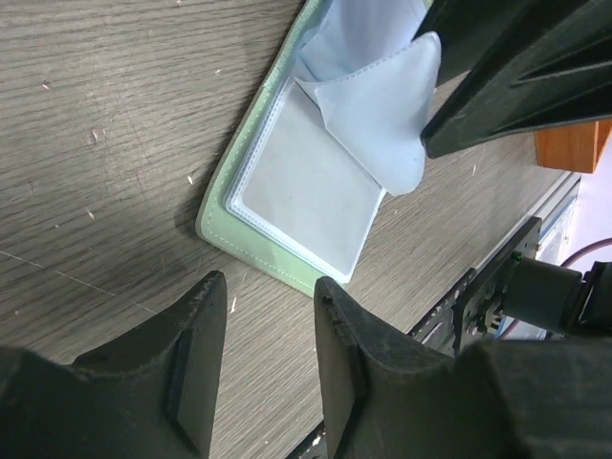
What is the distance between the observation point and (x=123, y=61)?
0.365 feet

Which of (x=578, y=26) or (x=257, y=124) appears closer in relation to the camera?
(x=578, y=26)

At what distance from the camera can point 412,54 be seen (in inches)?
5.25

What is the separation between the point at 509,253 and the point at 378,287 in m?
0.23

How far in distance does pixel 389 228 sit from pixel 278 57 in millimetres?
131

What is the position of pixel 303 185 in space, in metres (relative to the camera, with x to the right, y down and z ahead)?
(-0.001, -0.018, 0.167)

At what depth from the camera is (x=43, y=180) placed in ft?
0.34

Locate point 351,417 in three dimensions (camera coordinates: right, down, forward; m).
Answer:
(0.008, 0.034, 0.076)

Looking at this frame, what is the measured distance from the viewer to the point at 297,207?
167 millimetres

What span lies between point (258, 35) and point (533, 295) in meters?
0.36

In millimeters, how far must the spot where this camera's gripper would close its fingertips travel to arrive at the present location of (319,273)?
49

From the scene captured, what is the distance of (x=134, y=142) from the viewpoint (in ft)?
0.39

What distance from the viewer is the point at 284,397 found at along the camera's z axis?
0.698 feet

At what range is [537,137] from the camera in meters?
0.41

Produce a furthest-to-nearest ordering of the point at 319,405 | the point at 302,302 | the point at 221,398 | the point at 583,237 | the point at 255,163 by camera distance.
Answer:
the point at 583,237, the point at 319,405, the point at 302,302, the point at 221,398, the point at 255,163

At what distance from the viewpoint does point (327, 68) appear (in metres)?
0.16

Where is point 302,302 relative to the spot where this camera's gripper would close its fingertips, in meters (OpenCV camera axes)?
(0.012, 0.017, 0.054)

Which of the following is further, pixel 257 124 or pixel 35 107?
pixel 257 124

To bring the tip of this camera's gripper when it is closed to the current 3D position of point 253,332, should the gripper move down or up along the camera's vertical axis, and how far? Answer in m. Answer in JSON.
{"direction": "down", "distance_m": 0.027}

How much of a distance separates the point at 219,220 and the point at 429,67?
85 millimetres

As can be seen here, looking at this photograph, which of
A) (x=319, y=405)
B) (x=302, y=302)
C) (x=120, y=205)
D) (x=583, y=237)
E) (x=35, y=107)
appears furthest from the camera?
(x=583, y=237)

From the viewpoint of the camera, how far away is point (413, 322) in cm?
31.2

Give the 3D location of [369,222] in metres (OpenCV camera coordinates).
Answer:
(0.032, -0.004, 0.213)

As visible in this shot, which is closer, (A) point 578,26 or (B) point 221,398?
(A) point 578,26

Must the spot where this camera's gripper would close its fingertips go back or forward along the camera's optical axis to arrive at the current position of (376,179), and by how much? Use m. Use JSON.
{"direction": "forward", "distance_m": 0.045}

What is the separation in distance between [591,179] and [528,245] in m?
0.26

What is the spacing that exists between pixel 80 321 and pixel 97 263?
1.9 cm
